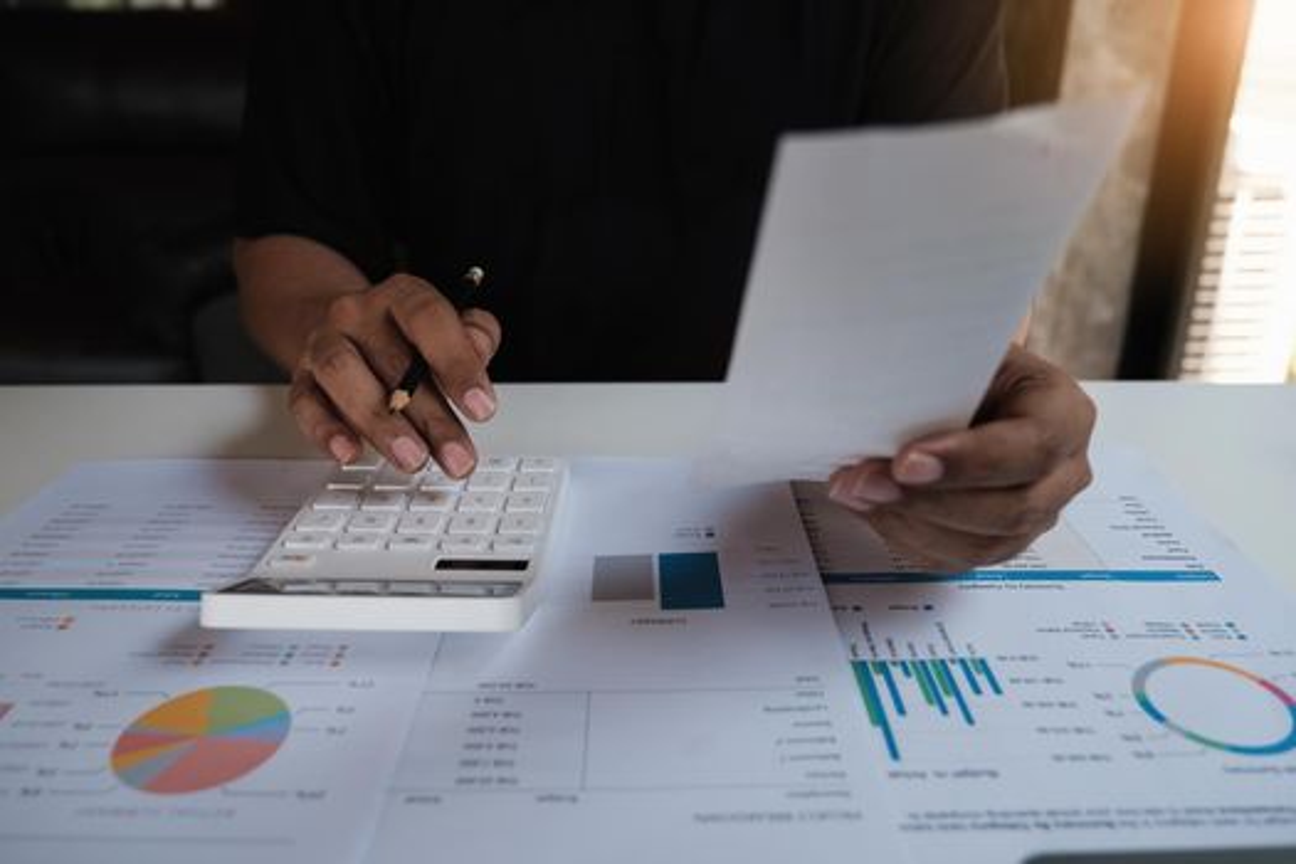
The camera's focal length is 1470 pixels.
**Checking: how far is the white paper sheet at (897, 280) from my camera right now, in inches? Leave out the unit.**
28.5

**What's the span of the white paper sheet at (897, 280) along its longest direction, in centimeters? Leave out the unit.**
28.0

